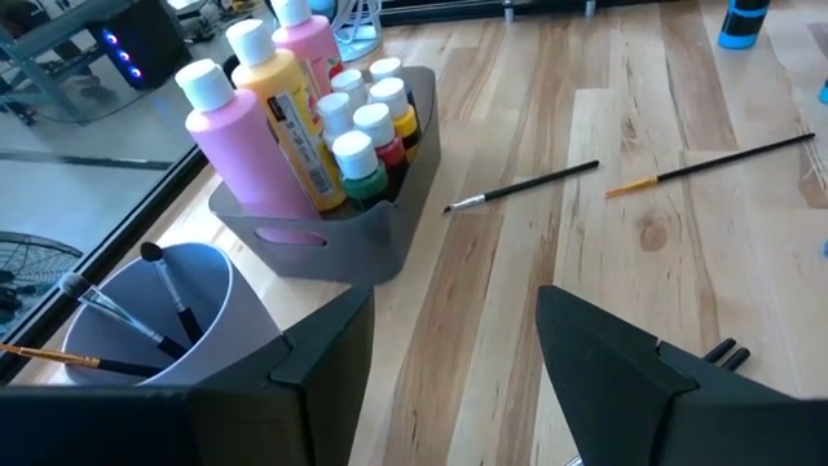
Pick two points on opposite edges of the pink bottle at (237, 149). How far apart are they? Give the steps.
Physical span ≈ 4.4 cm
Opposite edges: (212, 163), (272, 131)
Apparent span = √((272 - 212)² + (163 - 131)²) = 68 px
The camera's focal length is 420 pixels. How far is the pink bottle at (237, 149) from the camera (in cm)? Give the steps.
Distance from the camera = focal length × physical span / apparent span = 420 × 4.4 / 68 = 27.2 cm
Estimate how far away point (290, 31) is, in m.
0.332
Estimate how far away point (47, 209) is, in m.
2.255
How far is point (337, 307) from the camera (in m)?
0.088
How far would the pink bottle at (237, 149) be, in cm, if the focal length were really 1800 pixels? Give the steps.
Distance from the camera = focal length × physical span / apparent span = 1800 × 4.4 / 68 = 116.5 cm
